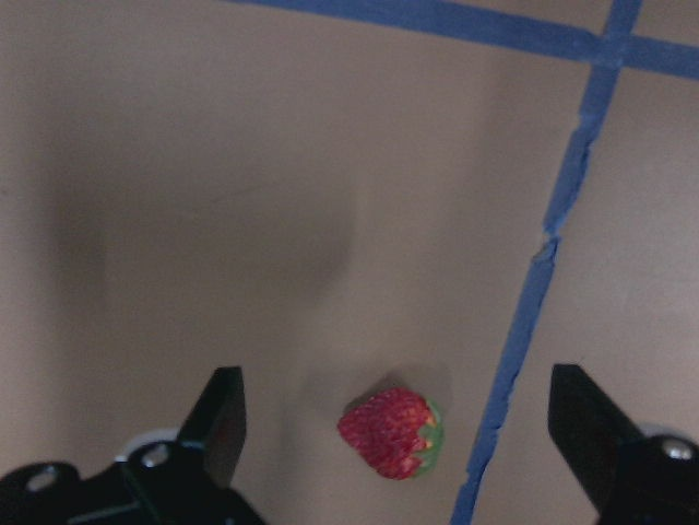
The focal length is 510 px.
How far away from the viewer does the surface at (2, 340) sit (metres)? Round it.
0.18 m from the camera.
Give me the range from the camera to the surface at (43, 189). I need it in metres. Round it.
Roughly 0.16 m from the viewpoint.
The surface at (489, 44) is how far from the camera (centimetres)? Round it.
16 cm from the camera.
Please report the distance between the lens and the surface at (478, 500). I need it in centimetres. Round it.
Maybe 22 cm.
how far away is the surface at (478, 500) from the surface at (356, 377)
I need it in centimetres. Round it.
Somewhere around 9 cm.
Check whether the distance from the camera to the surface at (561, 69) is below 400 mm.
yes
